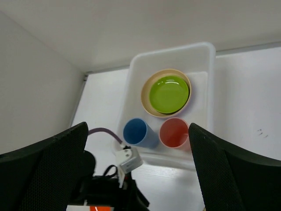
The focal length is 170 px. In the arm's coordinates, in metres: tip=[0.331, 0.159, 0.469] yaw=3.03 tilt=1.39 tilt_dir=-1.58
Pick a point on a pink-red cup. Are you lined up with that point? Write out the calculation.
Pink-red cup: at (174, 132)
Going straight down, the gripper lands at: (215, 175)
Error right in the picture ≈ -0.080 m
Error up in the picture ≈ 0.111 m
Picture right, in the arm's axes = (cos(yaw), sin(yaw)) = (cos(3.03), sin(3.03)) = (-0.994, 0.111)
Picture up, in the arm's axes = (-sin(yaw), cos(yaw)) = (-0.111, -0.994)
Move = error right · picture right + error up · picture up = -0.080 · (-0.994, 0.111) + 0.111 · (-0.111, -0.994) = (0.067, -0.119) m
Goal = tip + move = (0.331, 0.159) + (0.067, -0.119) = (0.398, 0.040) m
Length of the move = √(0.067² + (-0.119)²) = 0.137 m
Lined up (within 0.02 m)? 0.137 ≥ 0.02, so no
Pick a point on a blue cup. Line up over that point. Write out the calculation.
Blue cup: at (138, 131)
Going straight down, the gripper lands at: (215, 175)
Error right in the picture ≈ -0.208 m
Error up in the picture ≈ 0.137 m
Picture right, in the arm's axes = (cos(yaw), sin(yaw)) = (cos(3.03), sin(3.03)) = (-0.994, 0.111)
Picture up, in the arm's axes = (-sin(yaw), cos(yaw)) = (-0.111, -0.994)
Move = error right · picture right + error up · picture up = -0.208 · (-0.994, 0.111) + 0.137 · (-0.111, -0.994) = (0.192, -0.159) m
Goal = tip + move = (0.331, 0.159) + (0.192, -0.159) = (0.523, 0.000) m
Length of the move = √(0.192² + (-0.159)²) = 0.249 m
Lined up before moving (within 0.02 m)? 0.249 ≥ 0.02, so no
